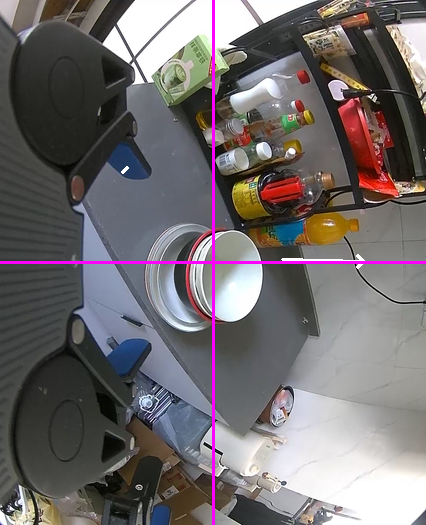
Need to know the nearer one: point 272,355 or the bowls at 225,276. The bowls at 225,276
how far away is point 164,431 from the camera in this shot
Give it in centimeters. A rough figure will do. About 91 cm
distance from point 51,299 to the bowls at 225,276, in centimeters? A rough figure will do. About 44 cm
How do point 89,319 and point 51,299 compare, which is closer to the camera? Point 51,299
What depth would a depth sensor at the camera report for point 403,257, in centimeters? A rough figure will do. About 54 cm
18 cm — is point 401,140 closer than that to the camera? Nope
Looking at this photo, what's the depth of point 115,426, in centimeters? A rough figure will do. About 7 cm
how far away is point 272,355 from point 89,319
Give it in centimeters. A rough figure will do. About 88 cm
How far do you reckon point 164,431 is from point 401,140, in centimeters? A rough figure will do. About 137 cm
